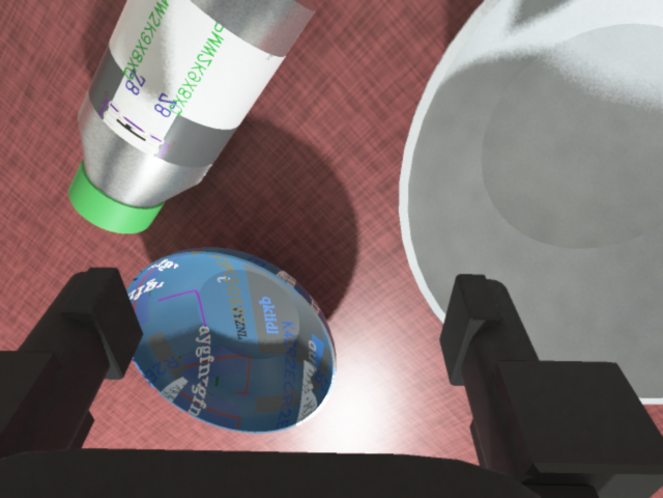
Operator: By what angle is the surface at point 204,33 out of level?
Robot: 17°.
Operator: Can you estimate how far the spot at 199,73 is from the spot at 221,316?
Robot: 11.7 centimetres.
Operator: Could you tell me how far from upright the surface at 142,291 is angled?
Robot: 26°.
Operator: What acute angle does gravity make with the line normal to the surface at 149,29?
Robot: 14°.
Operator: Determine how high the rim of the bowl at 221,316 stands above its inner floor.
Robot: 2.5 centimetres.
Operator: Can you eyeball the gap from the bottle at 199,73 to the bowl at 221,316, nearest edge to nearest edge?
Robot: 1.2 centimetres.
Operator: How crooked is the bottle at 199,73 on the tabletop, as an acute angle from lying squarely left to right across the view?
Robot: 51°.
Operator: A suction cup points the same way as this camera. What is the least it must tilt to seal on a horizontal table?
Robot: 29°.
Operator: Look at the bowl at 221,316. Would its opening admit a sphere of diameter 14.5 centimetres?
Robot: No.
